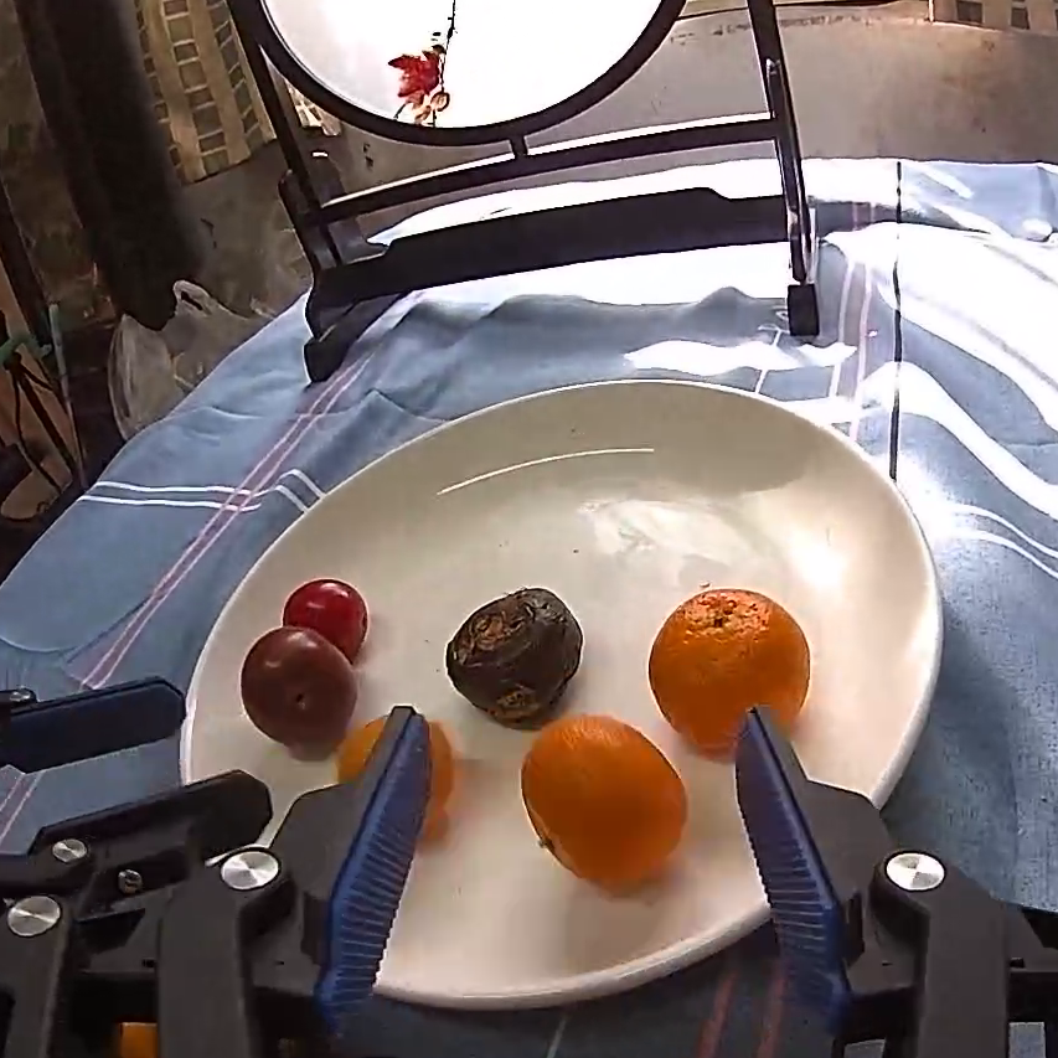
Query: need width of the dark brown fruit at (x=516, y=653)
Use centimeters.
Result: 3.9
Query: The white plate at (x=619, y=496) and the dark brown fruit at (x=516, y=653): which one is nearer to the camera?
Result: dark brown fruit
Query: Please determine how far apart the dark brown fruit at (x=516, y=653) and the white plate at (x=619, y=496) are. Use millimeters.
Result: 102
